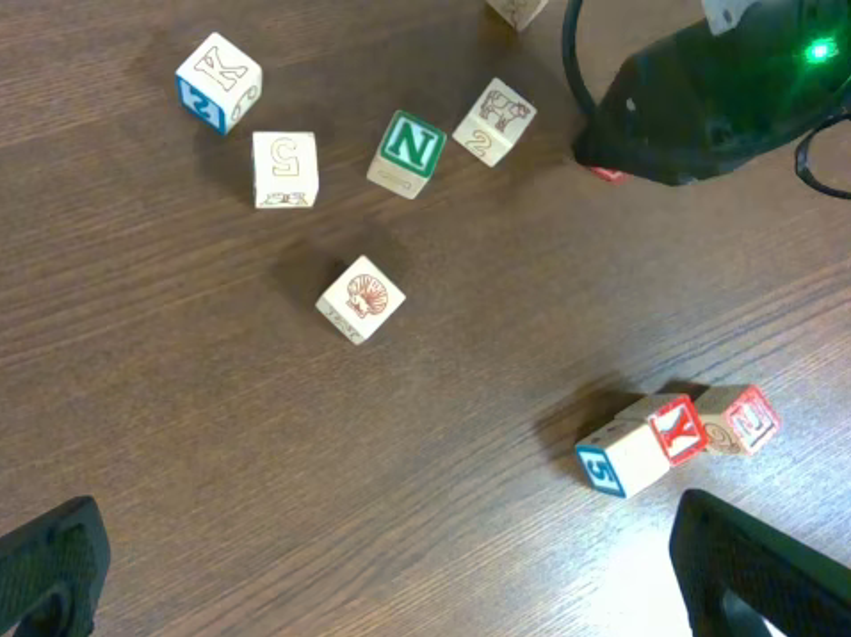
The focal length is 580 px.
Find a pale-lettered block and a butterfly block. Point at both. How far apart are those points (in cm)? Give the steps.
Pale-lettered block: pixel (362, 299), depth: about 28.1 cm
Butterfly block: pixel (663, 410), depth: about 31.1 cm
Offset in the image plane: about 17.1 cm
Depth offset = 31.1 - 28.1 = 3.0 cm
Straight-line distance = sqrt(offset in the image plane^2 + depth offset^2) = sqrt(17.1^2 + 3.0^2) = 17.4 cm
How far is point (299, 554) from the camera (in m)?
0.28
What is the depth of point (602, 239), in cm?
35.6
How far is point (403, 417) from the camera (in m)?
0.31
